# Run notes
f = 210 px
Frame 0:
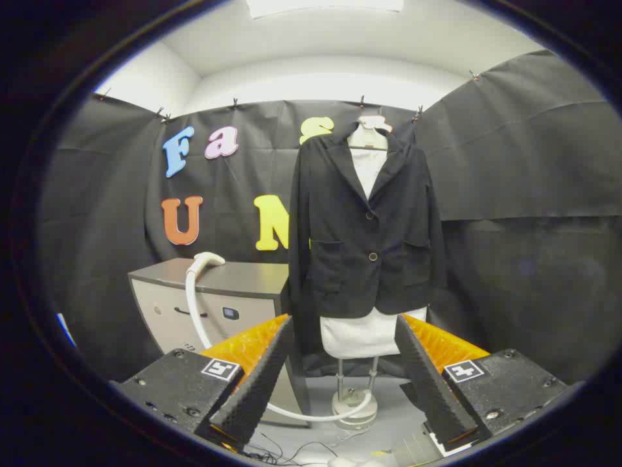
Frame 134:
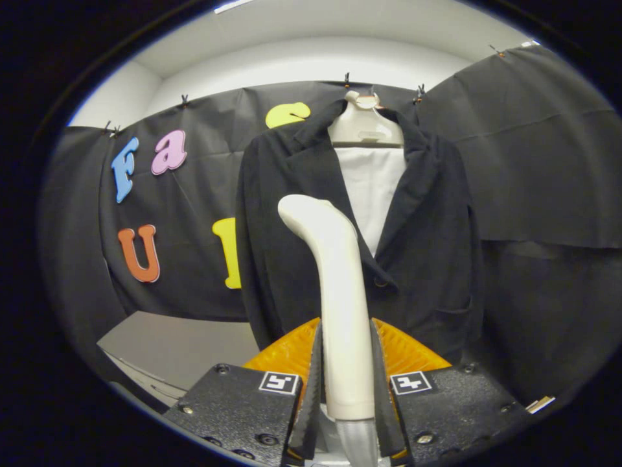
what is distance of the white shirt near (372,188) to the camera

Looks like 0.298 m.

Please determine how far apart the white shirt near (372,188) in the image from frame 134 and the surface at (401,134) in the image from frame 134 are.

Just about 0.148 m.

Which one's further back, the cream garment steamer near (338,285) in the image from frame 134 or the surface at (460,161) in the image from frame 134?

That would be the surface at (460,161) in the image from frame 134.

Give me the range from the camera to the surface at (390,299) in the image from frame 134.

It's roughly 0.281 m from the lens.

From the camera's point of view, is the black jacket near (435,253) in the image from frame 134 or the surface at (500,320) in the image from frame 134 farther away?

the surface at (500,320) in the image from frame 134

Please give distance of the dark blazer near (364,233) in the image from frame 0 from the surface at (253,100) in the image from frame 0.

About 1.163 m apart.

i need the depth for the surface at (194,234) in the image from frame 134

0.717 m from the camera.

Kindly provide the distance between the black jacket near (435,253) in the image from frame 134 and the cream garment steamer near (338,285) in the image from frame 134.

It comes to 0.246 m.

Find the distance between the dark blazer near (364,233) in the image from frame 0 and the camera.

About 0.461 m from the camera.

